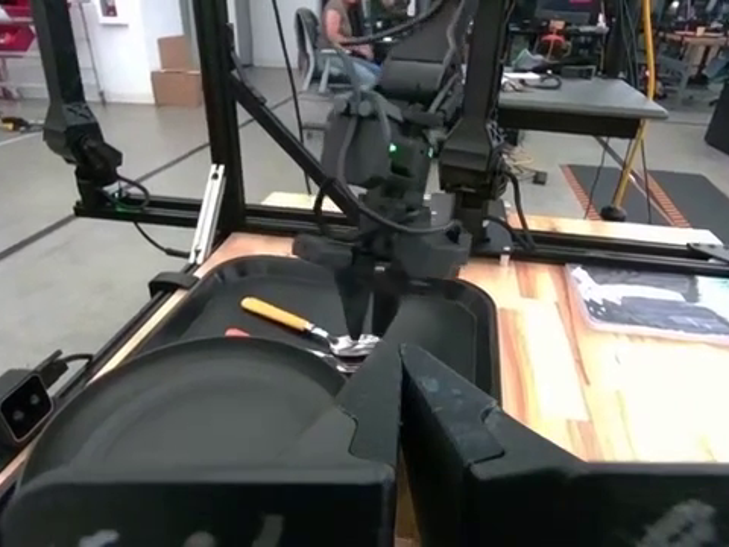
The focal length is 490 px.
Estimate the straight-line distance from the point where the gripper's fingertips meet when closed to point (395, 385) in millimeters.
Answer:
28

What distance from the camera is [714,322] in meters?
0.568

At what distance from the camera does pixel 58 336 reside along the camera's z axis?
186.2cm

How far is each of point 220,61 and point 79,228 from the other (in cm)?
246.6

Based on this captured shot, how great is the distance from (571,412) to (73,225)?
115.40 inches

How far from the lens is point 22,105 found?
4636 mm

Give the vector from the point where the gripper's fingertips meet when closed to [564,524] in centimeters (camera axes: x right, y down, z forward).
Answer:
(0.8, 0.1, -7.0)

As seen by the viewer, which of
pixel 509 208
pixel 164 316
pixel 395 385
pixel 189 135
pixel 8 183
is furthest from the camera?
pixel 189 135

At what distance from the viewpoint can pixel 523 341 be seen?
53.9cm

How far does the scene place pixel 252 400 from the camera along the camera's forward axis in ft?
1.429

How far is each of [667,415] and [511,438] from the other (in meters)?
0.473

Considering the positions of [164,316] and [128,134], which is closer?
[164,316]

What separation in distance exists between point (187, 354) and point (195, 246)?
0.260 meters

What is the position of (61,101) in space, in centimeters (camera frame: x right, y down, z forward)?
(-43.4, -24.7, 68.8)

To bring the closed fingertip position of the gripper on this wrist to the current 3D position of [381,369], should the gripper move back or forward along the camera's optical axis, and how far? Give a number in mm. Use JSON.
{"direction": "back", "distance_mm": 22}

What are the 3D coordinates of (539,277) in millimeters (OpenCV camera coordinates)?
(233, 5, 657)

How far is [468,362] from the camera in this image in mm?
505

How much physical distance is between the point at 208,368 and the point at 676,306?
546 millimetres

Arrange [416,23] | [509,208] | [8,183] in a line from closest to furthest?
[416,23], [509,208], [8,183]

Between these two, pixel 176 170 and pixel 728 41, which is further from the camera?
pixel 728 41

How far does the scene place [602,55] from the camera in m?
1.318

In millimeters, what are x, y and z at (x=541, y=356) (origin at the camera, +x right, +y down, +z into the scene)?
(185, 87, 517)

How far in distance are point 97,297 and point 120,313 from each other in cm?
19.9

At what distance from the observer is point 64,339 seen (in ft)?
6.054

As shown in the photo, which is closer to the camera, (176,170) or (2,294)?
(2,294)

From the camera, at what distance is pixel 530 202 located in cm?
308.8

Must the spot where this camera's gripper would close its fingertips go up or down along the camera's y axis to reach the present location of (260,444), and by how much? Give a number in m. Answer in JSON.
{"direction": "down", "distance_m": 0.119}
